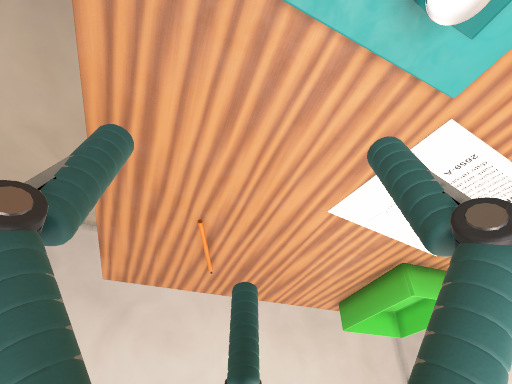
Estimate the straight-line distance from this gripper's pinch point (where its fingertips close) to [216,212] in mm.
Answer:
573

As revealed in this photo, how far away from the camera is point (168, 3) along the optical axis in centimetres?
36.5

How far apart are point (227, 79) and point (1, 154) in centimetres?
175.4

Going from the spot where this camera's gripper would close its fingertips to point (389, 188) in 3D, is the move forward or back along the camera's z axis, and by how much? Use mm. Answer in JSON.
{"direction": "back", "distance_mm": 34}

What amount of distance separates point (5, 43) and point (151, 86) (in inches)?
45.10

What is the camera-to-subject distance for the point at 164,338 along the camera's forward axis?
1835 millimetres

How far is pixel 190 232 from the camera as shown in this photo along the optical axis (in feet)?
2.499

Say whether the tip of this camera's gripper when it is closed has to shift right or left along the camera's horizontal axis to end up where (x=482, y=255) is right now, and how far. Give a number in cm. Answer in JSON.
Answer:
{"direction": "right", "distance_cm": 5.1}

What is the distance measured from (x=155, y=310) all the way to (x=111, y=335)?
0.892ft

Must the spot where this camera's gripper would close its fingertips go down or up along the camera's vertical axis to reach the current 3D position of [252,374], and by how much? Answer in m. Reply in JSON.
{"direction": "down", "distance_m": 0.070}

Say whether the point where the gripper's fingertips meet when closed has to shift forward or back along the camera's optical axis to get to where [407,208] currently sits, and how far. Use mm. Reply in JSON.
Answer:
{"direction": "back", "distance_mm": 44}

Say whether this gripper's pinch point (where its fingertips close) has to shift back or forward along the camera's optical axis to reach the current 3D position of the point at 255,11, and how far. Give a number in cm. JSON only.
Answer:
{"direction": "forward", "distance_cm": 24.1}

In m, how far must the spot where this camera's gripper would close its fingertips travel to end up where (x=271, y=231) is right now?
0.633

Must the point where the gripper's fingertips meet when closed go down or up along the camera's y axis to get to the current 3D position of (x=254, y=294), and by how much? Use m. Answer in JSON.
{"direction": "down", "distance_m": 0.047}

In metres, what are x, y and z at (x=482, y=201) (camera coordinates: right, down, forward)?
(0.054, 0.002, 0.072)

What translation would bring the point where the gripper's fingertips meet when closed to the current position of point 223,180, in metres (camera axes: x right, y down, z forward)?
(-0.063, -0.029, 0.480)

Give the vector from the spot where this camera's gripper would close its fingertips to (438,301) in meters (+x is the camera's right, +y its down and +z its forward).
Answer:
(0.042, 0.018, -0.066)

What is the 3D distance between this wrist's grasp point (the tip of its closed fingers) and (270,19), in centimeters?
33.4

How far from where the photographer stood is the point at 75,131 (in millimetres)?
1478

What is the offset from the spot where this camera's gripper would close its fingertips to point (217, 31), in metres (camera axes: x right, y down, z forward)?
(-0.047, -0.214, 0.259)
